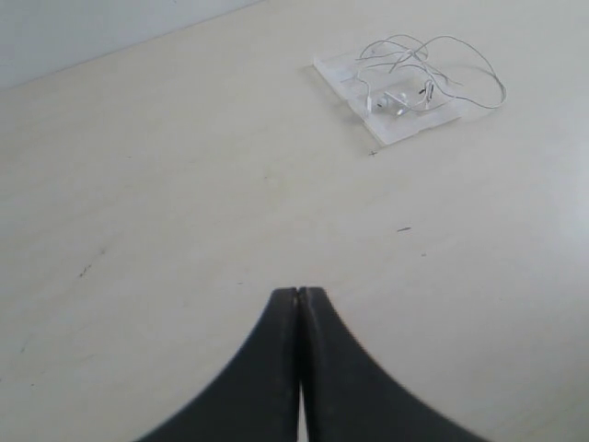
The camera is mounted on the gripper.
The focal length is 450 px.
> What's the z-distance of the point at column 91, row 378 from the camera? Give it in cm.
About 37 centimeters.
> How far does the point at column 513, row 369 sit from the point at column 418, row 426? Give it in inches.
About 13 inches.
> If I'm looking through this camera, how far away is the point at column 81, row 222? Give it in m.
About 0.47 meters.
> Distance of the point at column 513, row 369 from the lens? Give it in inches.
About 14 inches.
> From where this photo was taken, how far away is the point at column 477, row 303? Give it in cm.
About 38 centimeters.
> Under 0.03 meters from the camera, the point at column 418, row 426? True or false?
False.
